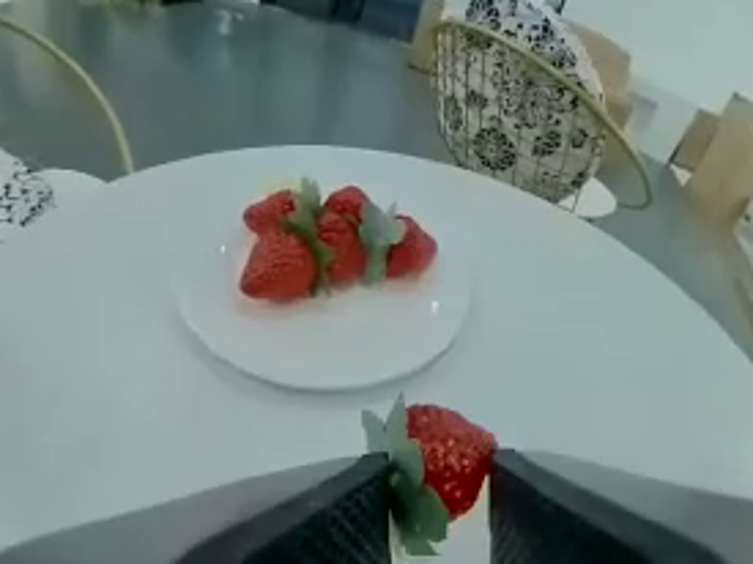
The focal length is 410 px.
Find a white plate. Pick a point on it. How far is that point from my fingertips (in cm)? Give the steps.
Where the fingertips would meet: pixel (461, 445), depth ~ 11.0 cm
White plate: pixel (321, 335), depth ~ 17.7 cm
Ahead = object depth - fingertip depth = 17.7 - 11.0 = 6.7 cm
Right of the fingertips ~ -5.7 cm
Down from the fingertips ~ -1.8 cm
Distance = sqrt(ahead**2 + right**2 + down**2) = sqrt(6.7**2 + (-5.7)**2 + (-1.8)**2) = 9.0 cm
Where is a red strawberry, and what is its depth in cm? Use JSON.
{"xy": [442, 455], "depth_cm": 10.3}
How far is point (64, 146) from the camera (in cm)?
142.5
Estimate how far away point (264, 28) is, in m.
2.954
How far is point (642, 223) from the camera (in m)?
2.079
